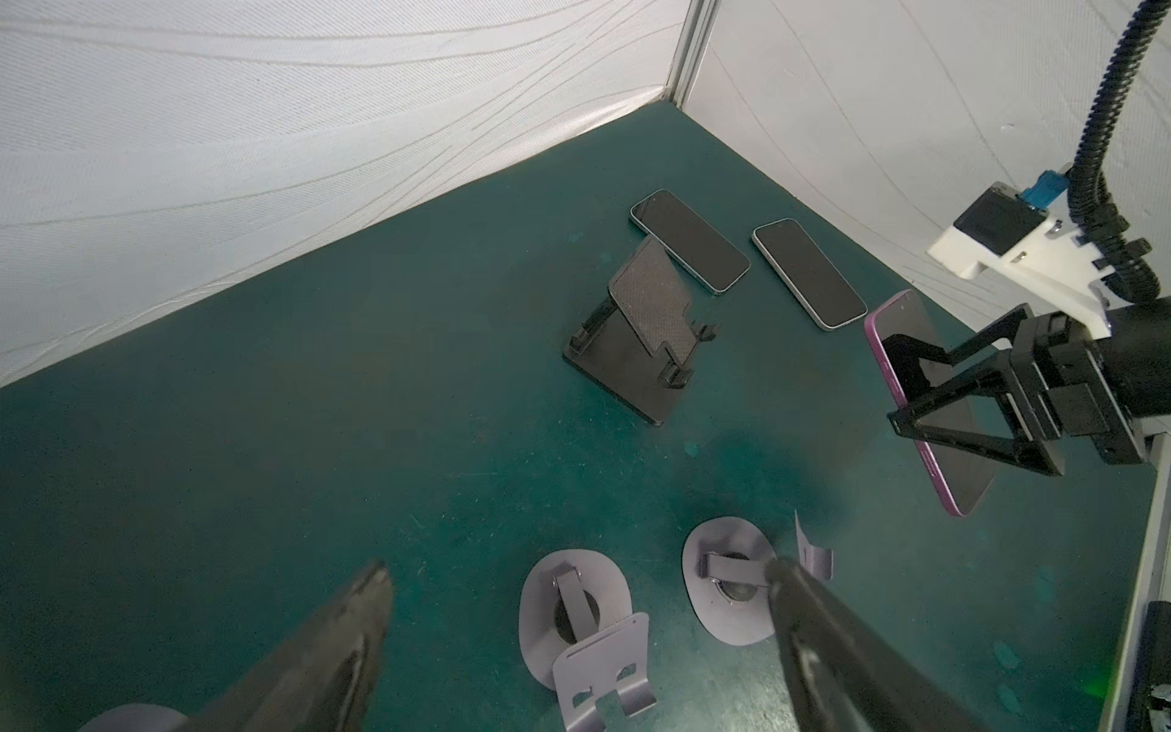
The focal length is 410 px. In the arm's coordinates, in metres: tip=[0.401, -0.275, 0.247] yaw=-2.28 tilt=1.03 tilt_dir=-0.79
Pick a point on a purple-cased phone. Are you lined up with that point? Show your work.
Purple-cased phone: pixel (961, 474)
Where the gripper would land if lowered straight down: (531, 613)
Offset right in the picture ≈ 0.296 m
Offset up in the picture ≈ 0.074 m
Picture right, in the arm's axes = (cos(yaw), sin(yaw)) = (cos(-2.28), sin(-2.28)) = (-0.651, -0.759)
Picture up, in the arm's axes = (-sin(yaw), cos(yaw)) = (0.759, -0.651)
Move = offset right × picture right + offset up × picture up = 0.296 × (-0.651, -0.759) + 0.074 × (0.759, -0.651) = (-0.137, -0.273) m
Goal = tip + move = (0.401, -0.275) + (-0.137, -0.273) = (0.264, -0.548) m
Distance to move = √((-0.137)² + (-0.273)²) = 0.305 m
Lined up (within 0.02 m)? 0.305 ≥ 0.02, so no
